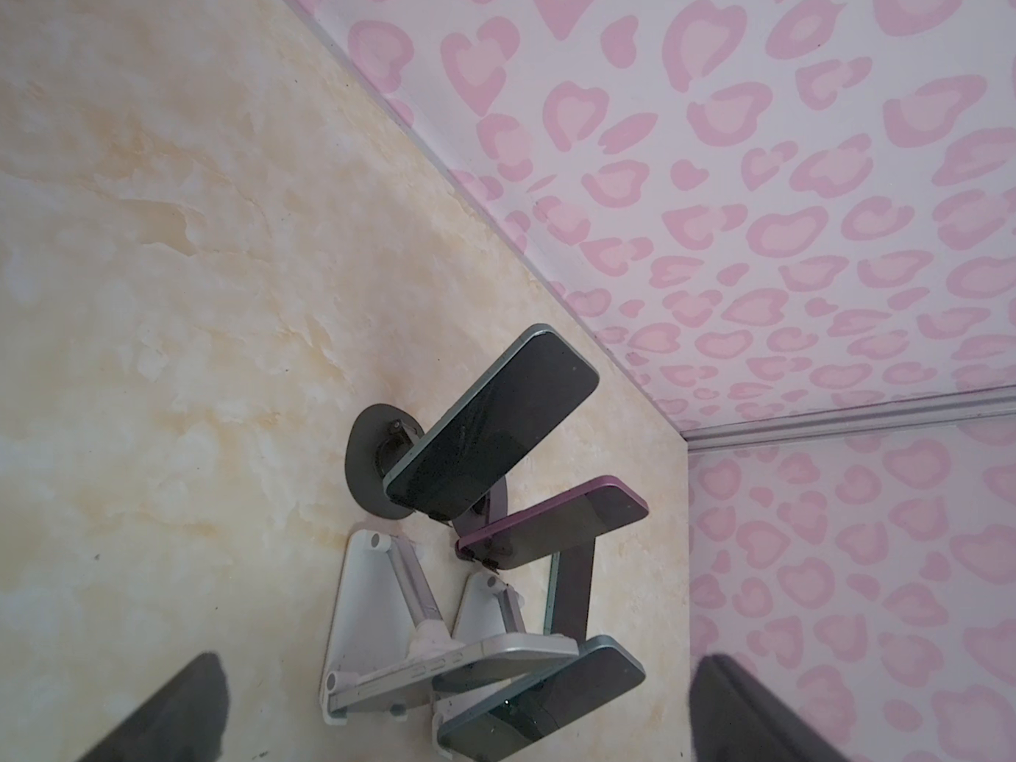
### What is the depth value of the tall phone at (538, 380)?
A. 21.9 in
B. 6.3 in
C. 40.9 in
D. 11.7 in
D.

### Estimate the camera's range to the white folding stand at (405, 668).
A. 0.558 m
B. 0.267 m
B.

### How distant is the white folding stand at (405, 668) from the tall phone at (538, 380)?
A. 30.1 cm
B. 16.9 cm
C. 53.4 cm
B.

